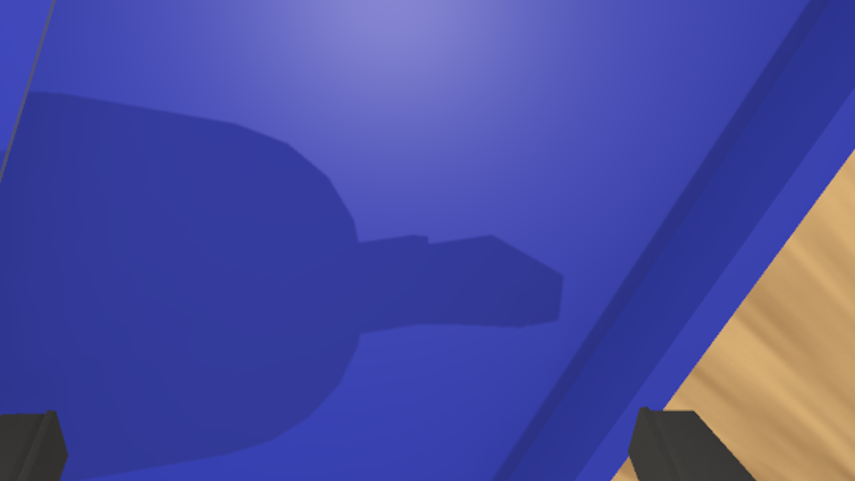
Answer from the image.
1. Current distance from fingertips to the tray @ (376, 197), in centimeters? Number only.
3.4
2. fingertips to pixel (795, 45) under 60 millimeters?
No
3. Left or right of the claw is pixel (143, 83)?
left
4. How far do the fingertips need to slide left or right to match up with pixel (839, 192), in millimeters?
right: 86
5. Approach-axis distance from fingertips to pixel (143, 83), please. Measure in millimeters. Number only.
17
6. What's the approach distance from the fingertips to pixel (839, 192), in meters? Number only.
0.041
